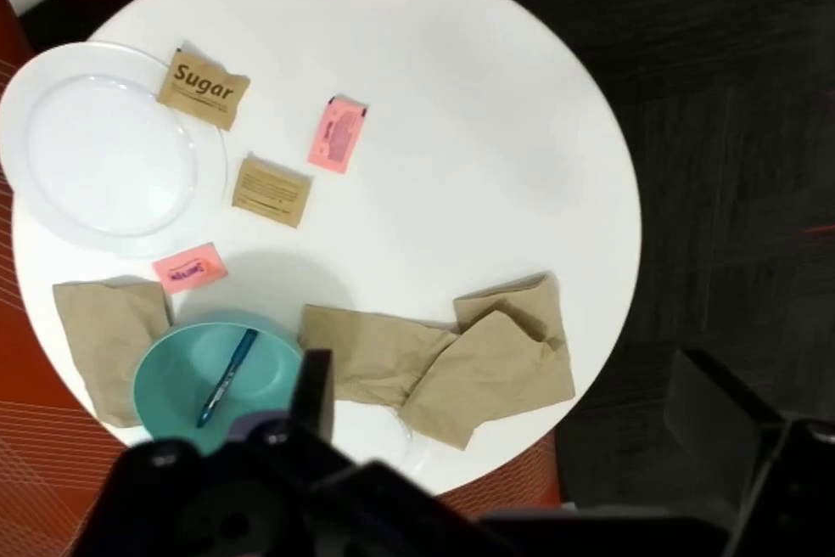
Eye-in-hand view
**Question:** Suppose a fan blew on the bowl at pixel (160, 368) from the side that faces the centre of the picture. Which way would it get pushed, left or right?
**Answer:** Left

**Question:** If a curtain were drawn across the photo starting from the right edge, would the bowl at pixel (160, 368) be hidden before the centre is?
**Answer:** No

